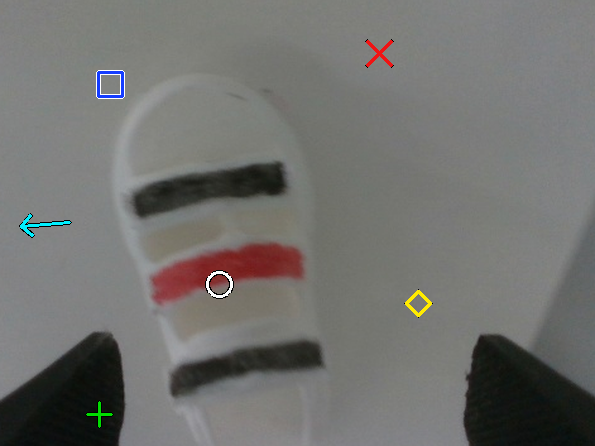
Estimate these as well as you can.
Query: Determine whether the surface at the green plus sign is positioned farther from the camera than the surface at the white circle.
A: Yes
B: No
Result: B
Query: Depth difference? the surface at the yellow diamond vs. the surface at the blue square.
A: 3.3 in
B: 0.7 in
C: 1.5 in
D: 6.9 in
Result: C
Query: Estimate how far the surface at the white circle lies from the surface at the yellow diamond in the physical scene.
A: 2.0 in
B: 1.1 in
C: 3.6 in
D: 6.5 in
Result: C
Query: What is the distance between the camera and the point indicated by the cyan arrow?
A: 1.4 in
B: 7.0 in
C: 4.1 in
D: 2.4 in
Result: B
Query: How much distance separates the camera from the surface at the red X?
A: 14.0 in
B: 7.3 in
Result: B
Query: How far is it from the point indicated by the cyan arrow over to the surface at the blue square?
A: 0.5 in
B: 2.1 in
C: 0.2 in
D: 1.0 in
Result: B
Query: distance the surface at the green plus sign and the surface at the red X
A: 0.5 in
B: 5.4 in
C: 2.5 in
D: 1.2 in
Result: B
